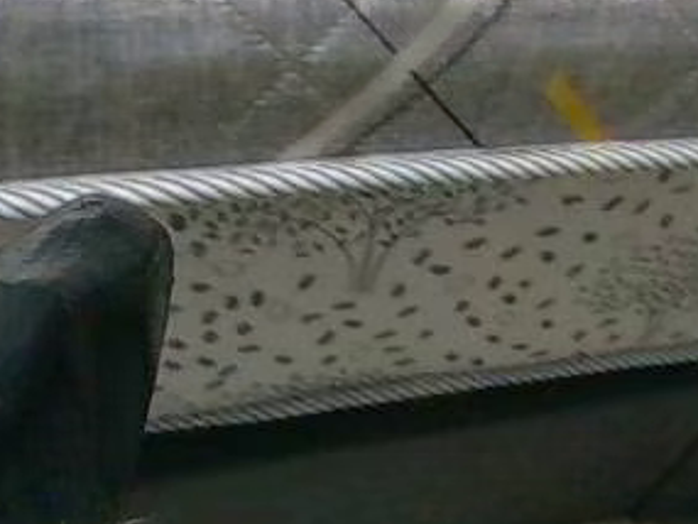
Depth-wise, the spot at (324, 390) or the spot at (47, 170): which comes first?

The spot at (47, 170).

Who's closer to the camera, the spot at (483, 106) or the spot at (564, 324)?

The spot at (483, 106).

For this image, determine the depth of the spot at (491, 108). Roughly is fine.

31 centimeters.

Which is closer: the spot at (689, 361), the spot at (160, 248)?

The spot at (160, 248).

